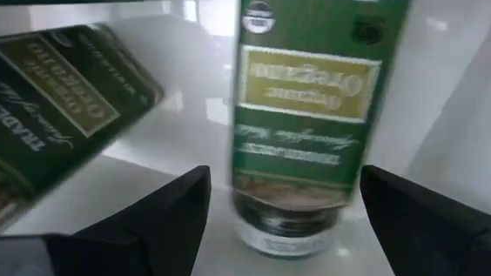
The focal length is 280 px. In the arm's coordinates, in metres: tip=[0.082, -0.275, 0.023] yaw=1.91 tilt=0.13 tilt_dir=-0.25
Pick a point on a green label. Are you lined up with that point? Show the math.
Green label: at (27, 51)
Spot straight below the gripper: (283, 181)
Gap right in the picture: about -0.082 m
Gap up in the picture: about 0.049 m
Picture right, in the arm's axes = (cos(yaw), sin(yaw)) = (cos(1.91), sin(1.91)) = (-0.333, 0.943)
Picture up, in the arm's axes = (-sin(yaw), cos(yaw)) = (-0.943, -0.333)
Move = gap right * picture right + gap up * picture up = -0.082 * (-0.333, 0.943) + 0.049 * (-0.943, -0.333) = (-0.019, -0.094) m
New position = tip + move = (0.082, -0.275) + (-0.019, -0.094) = (0.063, -0.369) m
Distance to move = sqrt((-0.019)^2 + (-0.094)^2) = 0.096 m
Lined up (within 0.02 m)? 0.096 >= 0.02, so no
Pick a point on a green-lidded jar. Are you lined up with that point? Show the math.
Green-lidded jar: at (66, 90)
Spot straight below the gripper: (283, 181)
Gap right in the picture: about -0.073 m
Gap up in the picture: about 0.037 m
Picture right, in the arm's axes = (cos(yaw), sin(yaw)) = (cos(1.91), sin(1.91)) = (-0.333, 0.943)
Picture up, in the arm's axes = (-sin(yaw), cos(yaw)) = (-0.943, -0.333)
Move = gap right * picture right + gap up * picture up = -0.073 * (-0.333, 0.943) + 0.037 * (-0.943, -0.333) = (-0.011, -0.081) m
New position = tip + move = (0.082, -0.275) + (-0.011, -0.081) = (0.071, -0.356) m
Distance to move = sqrt((-0.011)^2 + (-0.081)^2) = 0.082 m
Lined up (within 0.02 m)? 0.082 >= 0.02, so no
